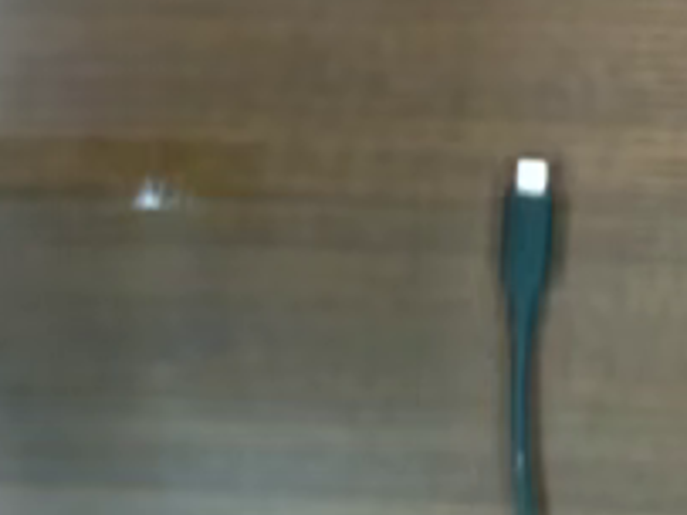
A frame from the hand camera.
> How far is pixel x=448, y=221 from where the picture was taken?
11 in.
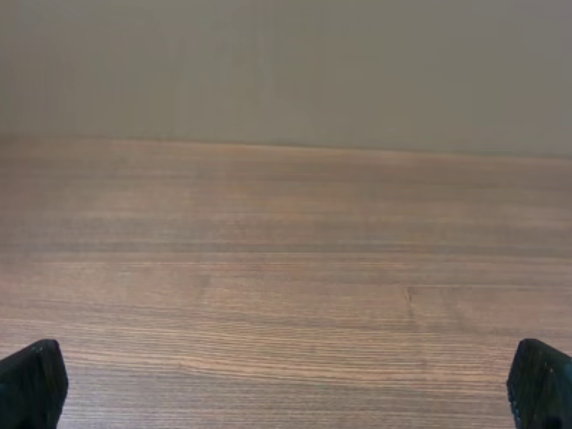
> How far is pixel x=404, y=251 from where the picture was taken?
17 in.
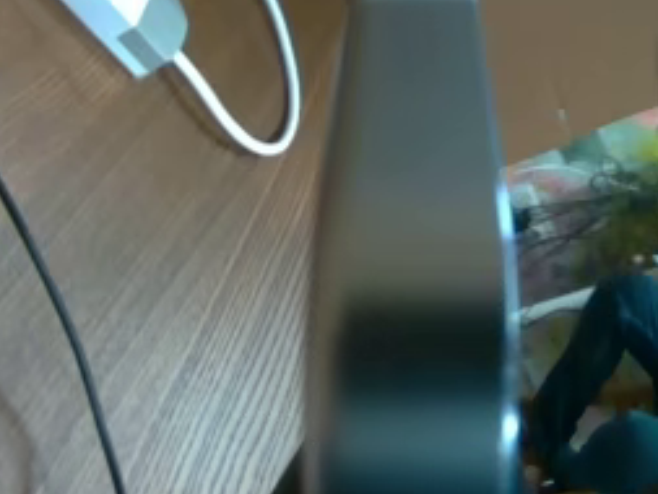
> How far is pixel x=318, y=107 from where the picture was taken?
27 in.
